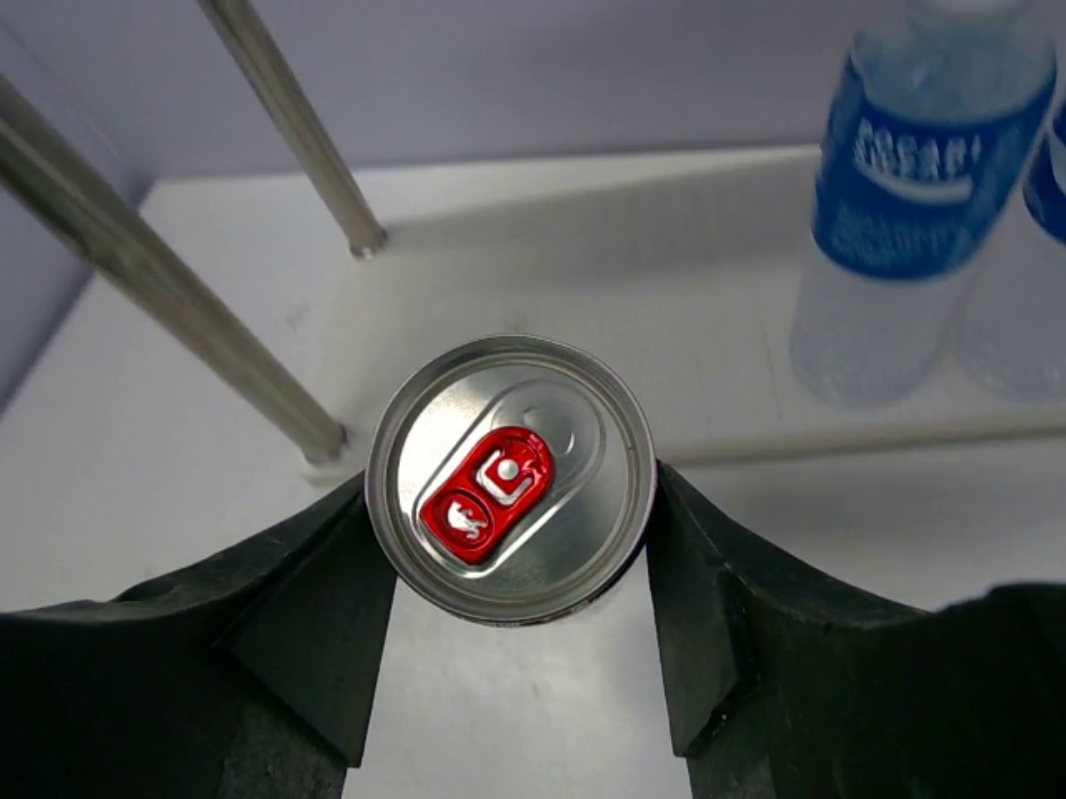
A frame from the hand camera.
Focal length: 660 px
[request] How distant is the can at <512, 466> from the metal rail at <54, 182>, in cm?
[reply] Approximately 20.4 cm.
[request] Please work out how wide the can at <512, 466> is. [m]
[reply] I'd say 0.052 m.
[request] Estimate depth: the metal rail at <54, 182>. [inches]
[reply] It's 8.4 in away.
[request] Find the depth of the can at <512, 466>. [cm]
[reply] 11.6 cm.
